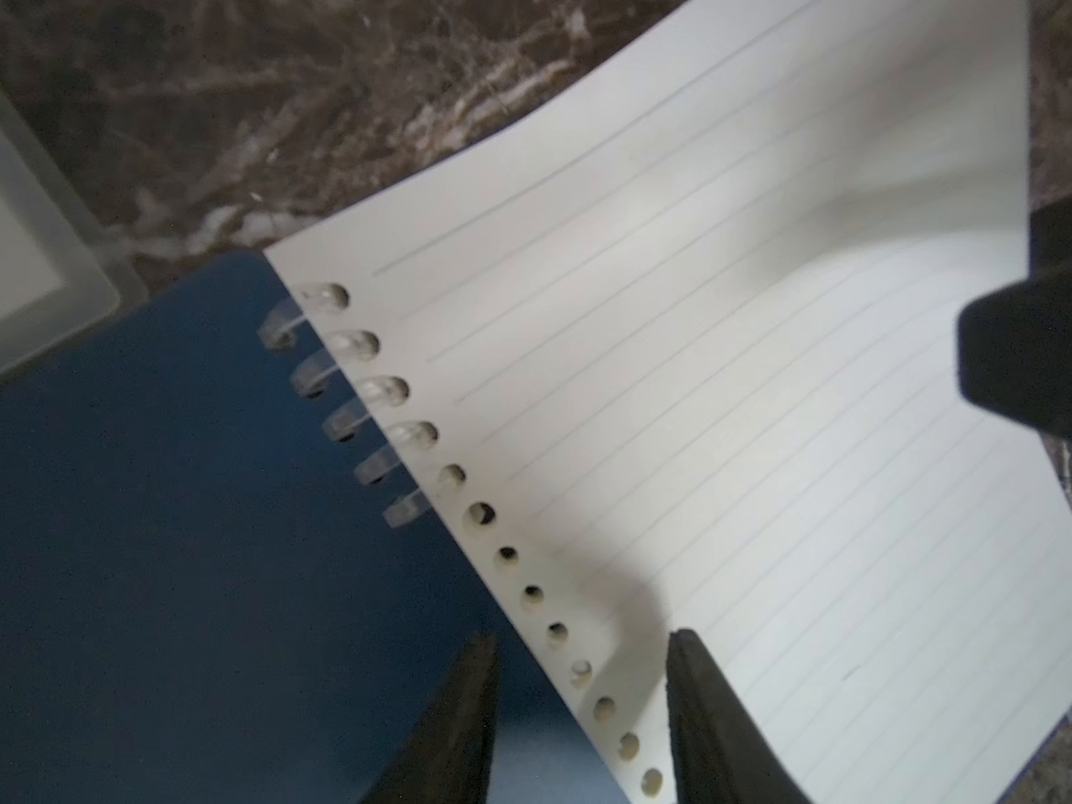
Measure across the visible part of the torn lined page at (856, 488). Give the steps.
Real span ≈ 21.4 cm
Edges: (606, 64), (1020, 767)
Apparent span = √((1020 − 606)² + (767 − 64)²) = 816 px
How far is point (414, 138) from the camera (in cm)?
9.7
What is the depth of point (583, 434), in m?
0.10
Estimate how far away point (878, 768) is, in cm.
11.6
